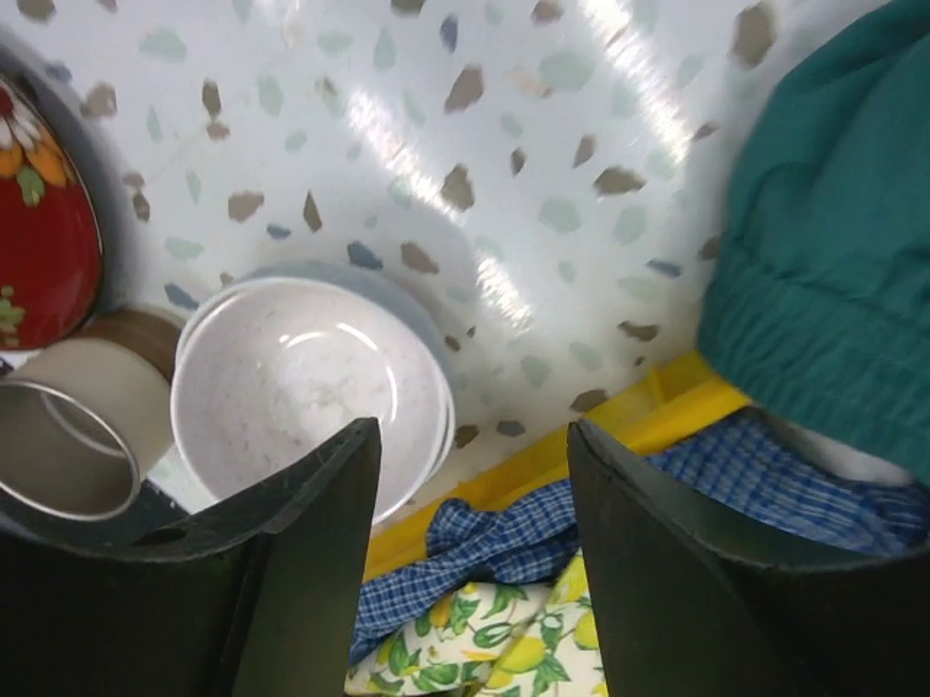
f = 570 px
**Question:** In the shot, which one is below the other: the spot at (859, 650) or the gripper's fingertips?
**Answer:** The spot at (859, 650).

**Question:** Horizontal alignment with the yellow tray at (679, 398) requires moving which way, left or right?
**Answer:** Right.

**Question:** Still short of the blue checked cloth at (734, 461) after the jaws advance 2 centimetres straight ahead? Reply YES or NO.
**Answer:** YES.

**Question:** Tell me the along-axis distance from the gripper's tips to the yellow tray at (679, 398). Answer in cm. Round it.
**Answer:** 6 centimetres.

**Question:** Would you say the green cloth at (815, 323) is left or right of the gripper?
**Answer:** Right.

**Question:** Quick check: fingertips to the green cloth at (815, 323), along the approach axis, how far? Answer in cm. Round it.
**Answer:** 5 centimetres.

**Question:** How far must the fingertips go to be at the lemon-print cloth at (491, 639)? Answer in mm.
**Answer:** 153 millimetres.

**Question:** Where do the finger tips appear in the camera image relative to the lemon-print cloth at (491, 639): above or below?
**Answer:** Above.

